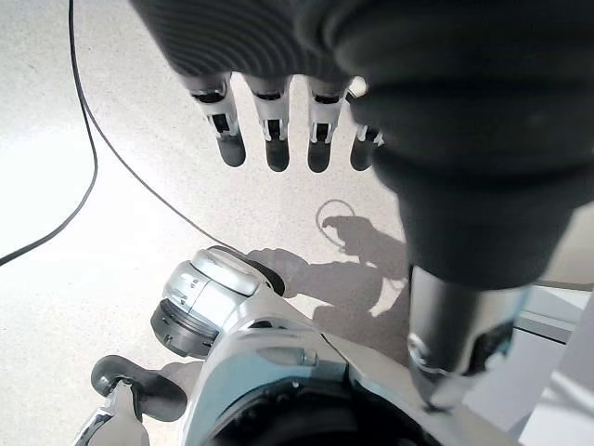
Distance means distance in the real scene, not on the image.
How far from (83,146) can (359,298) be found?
67.7 centimetres

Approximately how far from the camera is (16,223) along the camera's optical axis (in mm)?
524

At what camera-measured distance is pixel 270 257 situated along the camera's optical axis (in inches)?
26.83

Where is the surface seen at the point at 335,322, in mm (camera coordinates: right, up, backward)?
(108, -194, -714)

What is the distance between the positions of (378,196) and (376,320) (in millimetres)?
325

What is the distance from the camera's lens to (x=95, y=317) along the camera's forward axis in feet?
1.801

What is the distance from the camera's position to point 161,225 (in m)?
0.579

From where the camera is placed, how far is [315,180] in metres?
0.710

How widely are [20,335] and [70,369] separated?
0.336 feet

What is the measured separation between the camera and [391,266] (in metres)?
0.760

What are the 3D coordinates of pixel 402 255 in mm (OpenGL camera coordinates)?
(297, -29, -774)

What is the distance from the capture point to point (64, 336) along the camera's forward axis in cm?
53.4

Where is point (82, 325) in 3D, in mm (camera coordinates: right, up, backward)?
(-393, -151, -542)

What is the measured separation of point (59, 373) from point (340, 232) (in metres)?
0.640

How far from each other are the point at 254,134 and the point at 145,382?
565mm

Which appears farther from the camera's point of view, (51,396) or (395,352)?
(395,352)

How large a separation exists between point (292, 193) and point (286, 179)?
0.120 feet

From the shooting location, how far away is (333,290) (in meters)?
0.716

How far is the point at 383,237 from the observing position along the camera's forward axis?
75.9cm

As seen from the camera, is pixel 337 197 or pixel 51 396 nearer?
pixel 51 396

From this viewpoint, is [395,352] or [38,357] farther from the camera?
[395,352]
